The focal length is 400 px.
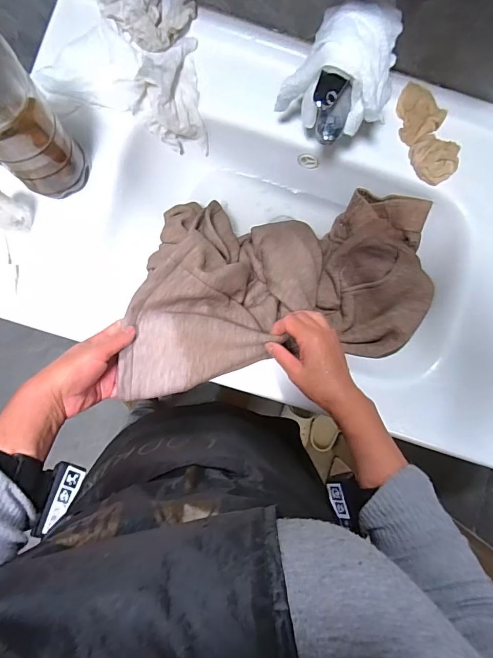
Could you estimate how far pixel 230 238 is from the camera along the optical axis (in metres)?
0.613

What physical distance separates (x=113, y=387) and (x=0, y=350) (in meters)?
1.008

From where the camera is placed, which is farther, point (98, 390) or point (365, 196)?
point (365, 196)

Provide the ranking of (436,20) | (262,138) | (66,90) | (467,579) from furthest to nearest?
(262,138) > (66,90) > (436,20) > (467,579)

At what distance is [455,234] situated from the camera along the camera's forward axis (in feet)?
1.917

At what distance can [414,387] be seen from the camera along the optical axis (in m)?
0.559

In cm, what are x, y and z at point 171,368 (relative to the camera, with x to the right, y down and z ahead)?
(-9.3, 4.9, 50.3)

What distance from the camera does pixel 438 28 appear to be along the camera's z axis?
1.548ft

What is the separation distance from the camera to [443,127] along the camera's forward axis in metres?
0.563

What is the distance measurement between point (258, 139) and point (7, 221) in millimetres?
368

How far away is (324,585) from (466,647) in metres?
0.072

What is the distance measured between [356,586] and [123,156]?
0.558 meters

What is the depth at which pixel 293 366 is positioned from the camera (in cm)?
48.5

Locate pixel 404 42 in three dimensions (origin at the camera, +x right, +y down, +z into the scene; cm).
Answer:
(19.7, -35.8, 50.4)

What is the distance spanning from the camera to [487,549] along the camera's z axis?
56.6cm

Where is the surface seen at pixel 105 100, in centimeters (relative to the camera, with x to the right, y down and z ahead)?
(-19.1, -30.9, 54.6)

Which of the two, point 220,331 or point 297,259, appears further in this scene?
point 297,259

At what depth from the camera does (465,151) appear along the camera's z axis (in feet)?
1.843

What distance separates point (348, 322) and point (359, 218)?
0.166m

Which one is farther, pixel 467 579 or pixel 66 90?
pixel 66 90

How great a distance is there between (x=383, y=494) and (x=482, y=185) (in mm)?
438

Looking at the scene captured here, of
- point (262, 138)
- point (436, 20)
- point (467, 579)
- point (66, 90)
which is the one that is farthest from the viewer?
point (262, 138)

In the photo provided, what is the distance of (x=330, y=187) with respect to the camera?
2.077 ft
